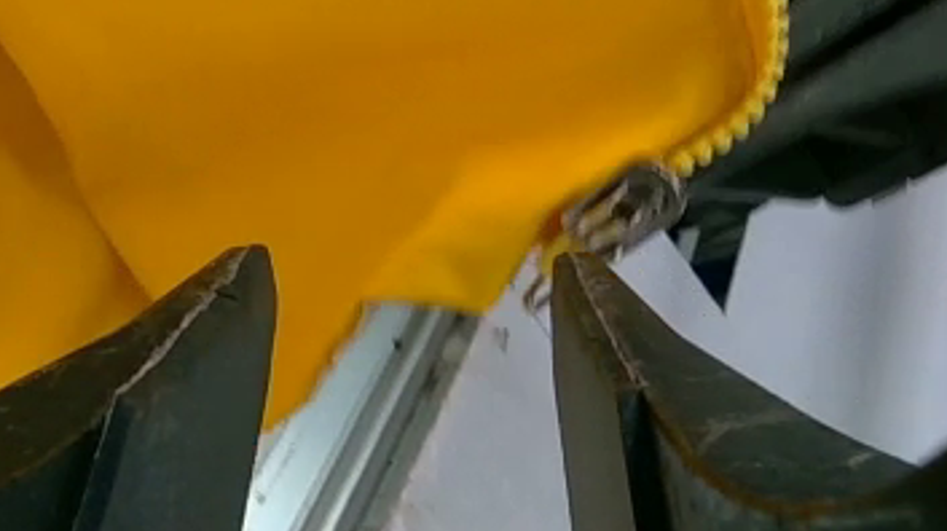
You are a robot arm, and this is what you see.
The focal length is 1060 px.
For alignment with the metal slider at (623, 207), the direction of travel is right.
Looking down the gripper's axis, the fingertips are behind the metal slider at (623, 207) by 2 centimetres.
